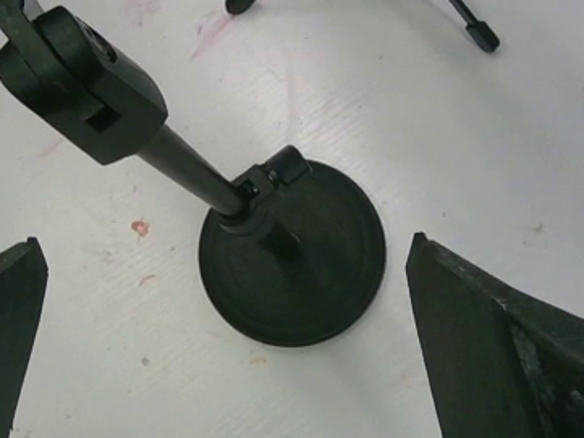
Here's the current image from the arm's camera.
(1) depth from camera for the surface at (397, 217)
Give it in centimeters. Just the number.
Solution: 39.3
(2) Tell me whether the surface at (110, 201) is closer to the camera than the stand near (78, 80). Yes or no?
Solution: No.
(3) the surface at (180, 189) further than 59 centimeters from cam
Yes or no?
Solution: No.
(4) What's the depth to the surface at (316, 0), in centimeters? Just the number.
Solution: 43.0
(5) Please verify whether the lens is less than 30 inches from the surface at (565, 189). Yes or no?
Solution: Yes.
